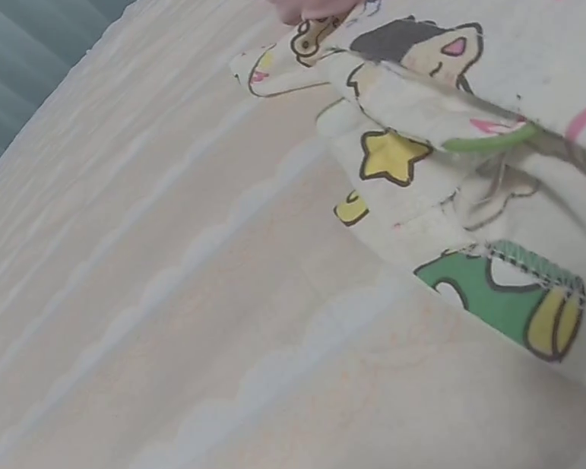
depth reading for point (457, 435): 3.4 inches
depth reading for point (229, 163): 8.1 inches
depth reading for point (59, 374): 7.2 inches
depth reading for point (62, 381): 7.0 inches
